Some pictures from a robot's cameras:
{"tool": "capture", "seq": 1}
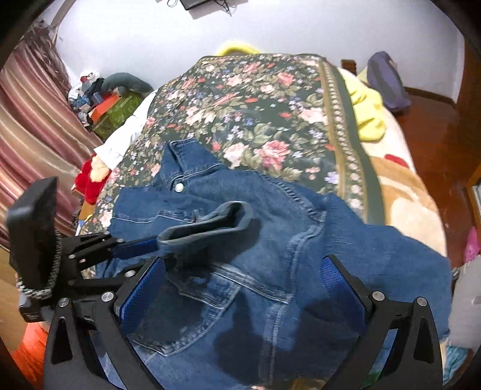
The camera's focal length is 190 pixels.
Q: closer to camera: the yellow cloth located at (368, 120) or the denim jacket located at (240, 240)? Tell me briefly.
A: The denim jacket.
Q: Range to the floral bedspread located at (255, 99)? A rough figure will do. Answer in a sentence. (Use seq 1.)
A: Its depth is about 35 centimetres.
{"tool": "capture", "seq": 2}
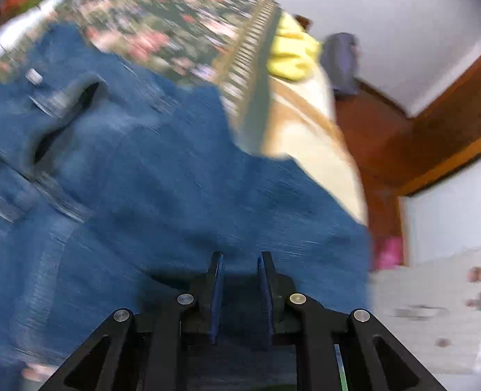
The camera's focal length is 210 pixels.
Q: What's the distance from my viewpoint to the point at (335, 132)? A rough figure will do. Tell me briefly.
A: Approximately 27 centimetres.
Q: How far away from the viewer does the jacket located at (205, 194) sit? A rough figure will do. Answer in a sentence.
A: The camera is 11 centimetres from the jacket located at (205, 194).
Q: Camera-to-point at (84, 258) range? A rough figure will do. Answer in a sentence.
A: The point at (84, 258) sits about 9 centimetres away.
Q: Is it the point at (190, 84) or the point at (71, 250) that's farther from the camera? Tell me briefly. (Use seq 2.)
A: Looks like the point at (190, 84).
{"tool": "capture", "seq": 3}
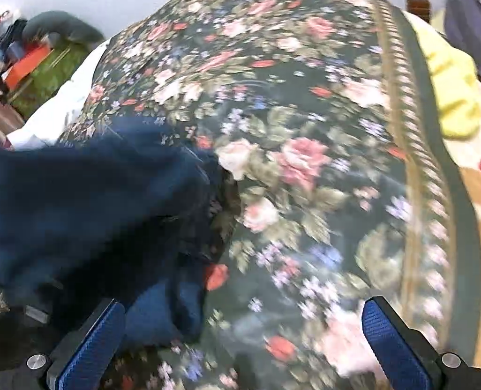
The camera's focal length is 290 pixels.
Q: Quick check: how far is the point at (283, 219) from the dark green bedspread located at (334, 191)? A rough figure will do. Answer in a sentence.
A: My estimate is 5 centimetres.
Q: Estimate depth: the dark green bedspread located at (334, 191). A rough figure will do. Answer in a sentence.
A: The depth is 23 centimetres.
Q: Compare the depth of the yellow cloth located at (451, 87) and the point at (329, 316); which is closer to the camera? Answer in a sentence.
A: The closer one is the point at (329, 316).
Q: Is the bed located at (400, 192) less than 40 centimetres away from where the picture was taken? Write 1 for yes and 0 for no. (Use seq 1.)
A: 1
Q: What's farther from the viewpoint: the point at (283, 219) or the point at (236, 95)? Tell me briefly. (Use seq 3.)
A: The point at (236, 95).
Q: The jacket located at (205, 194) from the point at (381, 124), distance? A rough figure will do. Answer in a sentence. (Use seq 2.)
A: It comes to 173 centimetres.
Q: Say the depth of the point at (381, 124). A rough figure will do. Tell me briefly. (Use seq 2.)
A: Around 132 centimetres.
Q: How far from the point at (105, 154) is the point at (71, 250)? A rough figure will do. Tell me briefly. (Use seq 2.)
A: Approximately 6 centimetres.
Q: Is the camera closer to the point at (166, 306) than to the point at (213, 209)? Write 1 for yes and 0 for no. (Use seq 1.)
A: 1
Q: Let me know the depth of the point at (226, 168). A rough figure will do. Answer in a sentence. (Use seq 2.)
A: It's 12 centimetres away.
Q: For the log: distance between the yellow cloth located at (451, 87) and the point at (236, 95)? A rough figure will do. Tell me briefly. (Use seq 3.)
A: Just about 27 centimetres.
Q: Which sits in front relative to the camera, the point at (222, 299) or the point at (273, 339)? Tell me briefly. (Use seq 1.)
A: Looks like the point at (273, 339).
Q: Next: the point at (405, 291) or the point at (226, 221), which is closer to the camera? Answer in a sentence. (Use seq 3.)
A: The point at (405, 291) is closer to the camera.
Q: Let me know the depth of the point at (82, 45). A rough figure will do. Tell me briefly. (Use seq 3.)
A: Close to 143 centimetres.
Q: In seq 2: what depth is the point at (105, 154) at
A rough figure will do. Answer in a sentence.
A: It's 11 centimetres away.
